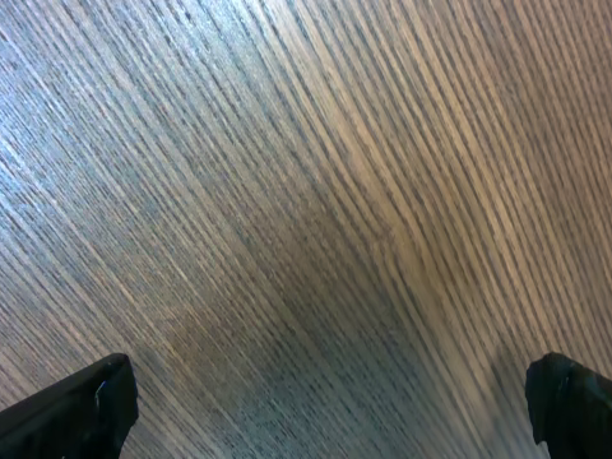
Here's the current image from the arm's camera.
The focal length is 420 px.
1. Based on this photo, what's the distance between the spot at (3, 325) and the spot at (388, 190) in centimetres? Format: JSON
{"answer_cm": 10.4}
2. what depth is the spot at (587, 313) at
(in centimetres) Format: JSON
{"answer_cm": 11.4}
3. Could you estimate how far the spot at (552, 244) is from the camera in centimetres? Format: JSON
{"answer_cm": 10.9}
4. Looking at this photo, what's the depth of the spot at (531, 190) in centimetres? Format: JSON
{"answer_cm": 10.6}
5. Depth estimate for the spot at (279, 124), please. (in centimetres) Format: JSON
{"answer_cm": 10.2}
